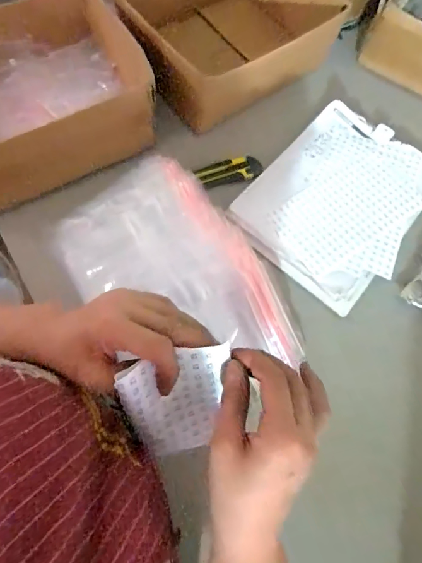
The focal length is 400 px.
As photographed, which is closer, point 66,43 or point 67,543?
point 67,543

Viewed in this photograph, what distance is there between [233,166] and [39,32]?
39.1cm

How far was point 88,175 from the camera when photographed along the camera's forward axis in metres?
0.603

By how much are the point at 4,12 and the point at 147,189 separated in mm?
368

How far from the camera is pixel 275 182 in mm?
630

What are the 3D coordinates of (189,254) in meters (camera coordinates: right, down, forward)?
(-0.032, -0.042, 0.544)

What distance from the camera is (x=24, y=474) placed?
0.813ft

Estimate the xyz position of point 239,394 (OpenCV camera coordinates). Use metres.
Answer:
(0.020, 0.084, 0.327)

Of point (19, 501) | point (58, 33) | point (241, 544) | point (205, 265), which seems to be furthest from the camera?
point (58, 33)

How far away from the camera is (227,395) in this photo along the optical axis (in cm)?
33.0

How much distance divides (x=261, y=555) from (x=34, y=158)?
1.650 ft

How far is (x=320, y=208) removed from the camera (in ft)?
2.066

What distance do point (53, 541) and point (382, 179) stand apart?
25.14 inches

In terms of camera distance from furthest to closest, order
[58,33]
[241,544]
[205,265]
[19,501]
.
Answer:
[58,33], [205,265], [241,544], [19,501]

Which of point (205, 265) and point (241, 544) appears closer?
point (241, 544)

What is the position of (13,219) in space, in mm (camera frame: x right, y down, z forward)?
(-303, -99, 584)

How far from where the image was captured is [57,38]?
0.620 m

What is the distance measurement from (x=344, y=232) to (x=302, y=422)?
0.380 meters

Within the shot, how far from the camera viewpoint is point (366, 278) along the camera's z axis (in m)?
0.595

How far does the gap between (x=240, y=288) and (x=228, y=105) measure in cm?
30.1

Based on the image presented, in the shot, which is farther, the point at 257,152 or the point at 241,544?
the point at 257,152

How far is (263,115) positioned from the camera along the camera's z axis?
0.696 meters

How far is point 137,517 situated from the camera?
0.289 metres
